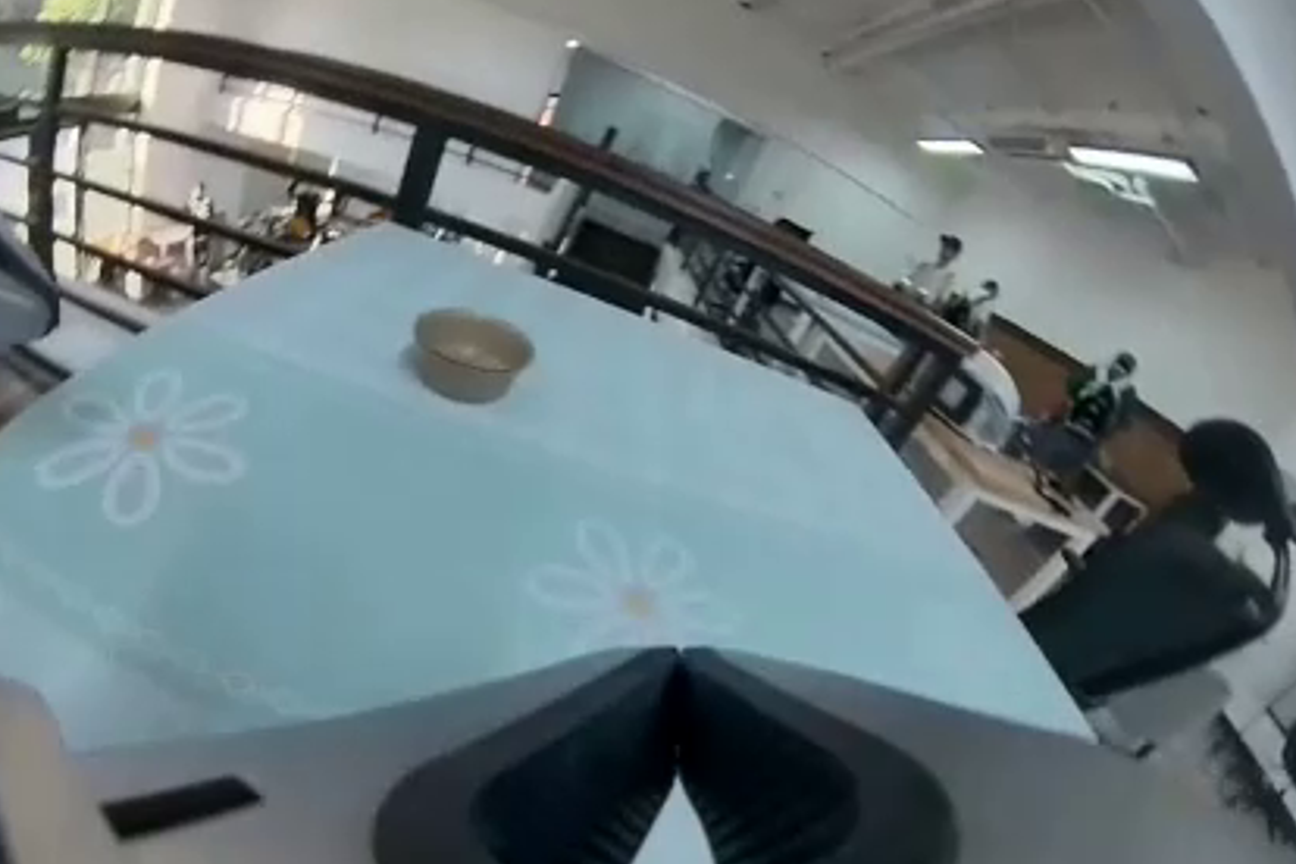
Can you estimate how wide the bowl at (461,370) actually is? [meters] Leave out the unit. 0.111
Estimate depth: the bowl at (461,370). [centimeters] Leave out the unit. 39.1
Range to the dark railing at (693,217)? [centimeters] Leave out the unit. 87.8
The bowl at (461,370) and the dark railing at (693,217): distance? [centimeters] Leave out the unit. 63.4
